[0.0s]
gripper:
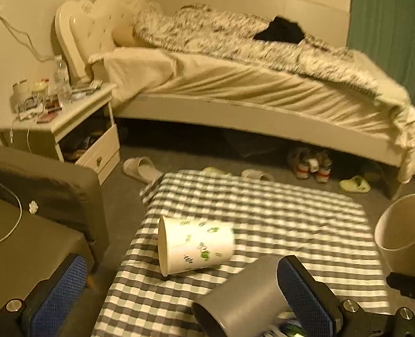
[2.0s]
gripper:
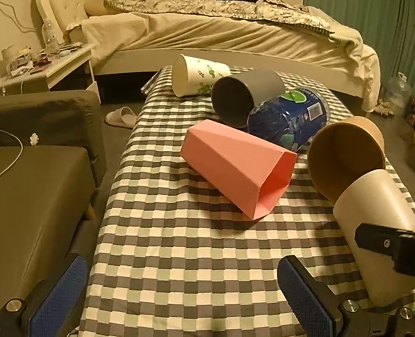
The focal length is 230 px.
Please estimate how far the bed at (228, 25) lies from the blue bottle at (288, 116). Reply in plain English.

Around 1.107 m.

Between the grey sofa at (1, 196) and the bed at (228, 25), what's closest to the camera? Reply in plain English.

Pretty sure it's the grey sofa.

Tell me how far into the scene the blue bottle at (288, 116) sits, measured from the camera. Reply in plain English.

That's 0.231 m.

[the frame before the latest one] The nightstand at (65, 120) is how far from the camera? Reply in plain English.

0.730 m from the camera.

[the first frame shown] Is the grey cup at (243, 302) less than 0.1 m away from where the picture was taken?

No.

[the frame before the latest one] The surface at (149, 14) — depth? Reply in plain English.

The surface at (149, 14) sits about 1.247 m away.

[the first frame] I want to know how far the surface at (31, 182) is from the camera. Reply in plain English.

About 0.518 m.

